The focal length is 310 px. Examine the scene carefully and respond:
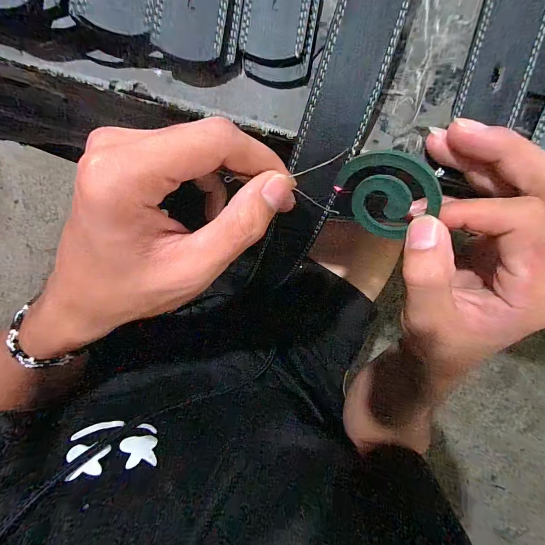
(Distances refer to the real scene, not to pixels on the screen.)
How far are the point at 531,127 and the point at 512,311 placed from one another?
0.099 meters

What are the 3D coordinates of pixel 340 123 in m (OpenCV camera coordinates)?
(0.035, -0.077, 0.159)

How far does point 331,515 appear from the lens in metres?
0.332

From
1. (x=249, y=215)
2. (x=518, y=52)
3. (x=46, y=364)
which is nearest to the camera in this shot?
(x=249, y=215)

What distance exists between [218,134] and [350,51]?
0.273 ft

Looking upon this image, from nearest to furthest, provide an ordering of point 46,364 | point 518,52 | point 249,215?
1. point 249,215
2. point 518,52
3. point 46,364

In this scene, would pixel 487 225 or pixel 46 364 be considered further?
pixel 46 364

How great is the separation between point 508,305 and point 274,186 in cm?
12.5

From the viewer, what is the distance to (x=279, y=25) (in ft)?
0.506

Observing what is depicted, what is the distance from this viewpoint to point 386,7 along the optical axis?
14.5cm

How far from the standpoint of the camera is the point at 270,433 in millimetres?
360

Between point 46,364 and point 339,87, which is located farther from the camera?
point 46,364

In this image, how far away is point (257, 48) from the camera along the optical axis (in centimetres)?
15.5

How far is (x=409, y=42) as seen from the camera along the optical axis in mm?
162

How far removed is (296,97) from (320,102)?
0.015m

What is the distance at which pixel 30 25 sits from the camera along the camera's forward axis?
0.469 ft

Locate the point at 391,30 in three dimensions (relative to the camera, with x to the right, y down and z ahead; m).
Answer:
(0.057, -0.115, 0.147)

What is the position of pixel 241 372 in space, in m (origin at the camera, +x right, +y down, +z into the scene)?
(-0.037, 0.121, 0.371)

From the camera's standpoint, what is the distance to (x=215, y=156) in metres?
0.123

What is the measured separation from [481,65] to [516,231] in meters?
0.092

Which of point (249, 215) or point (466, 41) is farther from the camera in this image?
point (466, 41)

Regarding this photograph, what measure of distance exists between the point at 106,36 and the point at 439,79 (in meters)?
0.169

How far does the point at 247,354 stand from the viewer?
1.242 feet
